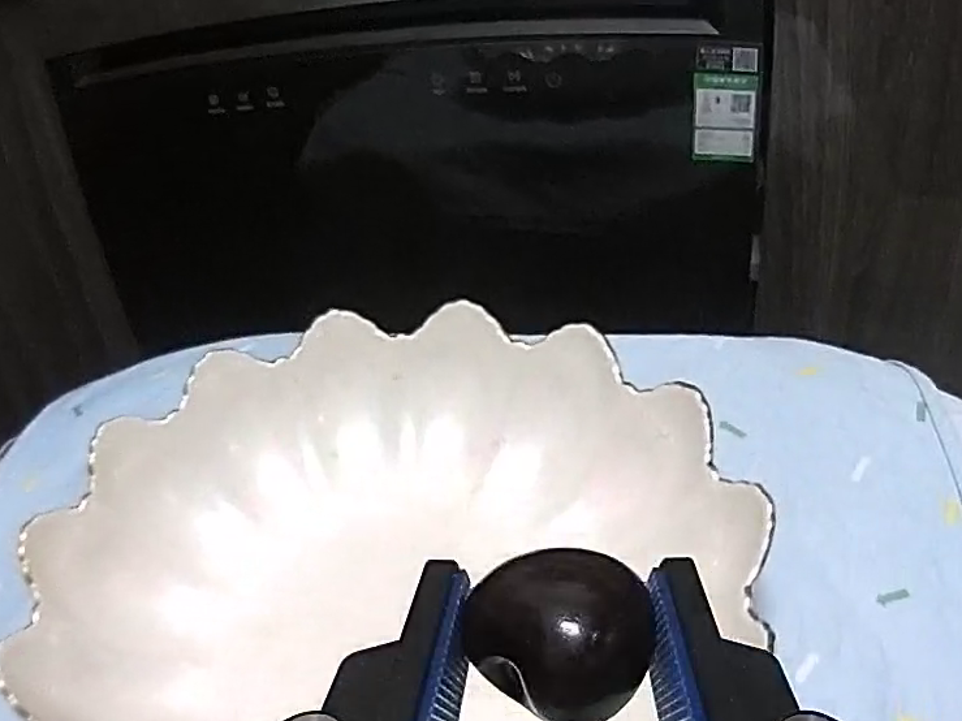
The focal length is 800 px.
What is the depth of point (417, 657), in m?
0.09
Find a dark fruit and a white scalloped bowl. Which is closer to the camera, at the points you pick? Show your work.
Dark fruit: pixel (556, 629), depth ≈ 10.5 cm
White scalloped bowl: pixel (253, 535), depth ≈ 33.3 cm
Compare the depths: 10.5 < 33.3
Answer: dark fruit
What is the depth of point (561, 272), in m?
0.61
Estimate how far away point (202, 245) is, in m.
0.64
